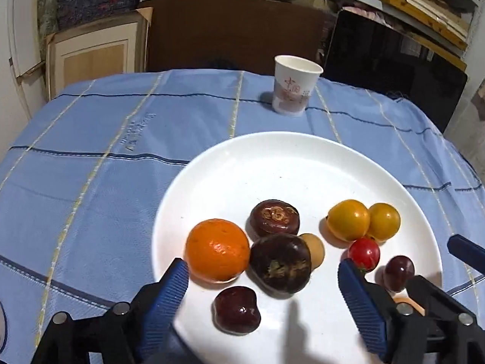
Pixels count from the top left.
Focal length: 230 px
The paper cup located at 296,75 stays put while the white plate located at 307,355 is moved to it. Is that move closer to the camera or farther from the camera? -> farther
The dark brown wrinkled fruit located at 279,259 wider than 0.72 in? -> Yes.
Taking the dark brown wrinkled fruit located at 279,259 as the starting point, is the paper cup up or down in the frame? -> up
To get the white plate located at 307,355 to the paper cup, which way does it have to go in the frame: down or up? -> up
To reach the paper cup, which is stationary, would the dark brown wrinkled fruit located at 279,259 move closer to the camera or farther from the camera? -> farther
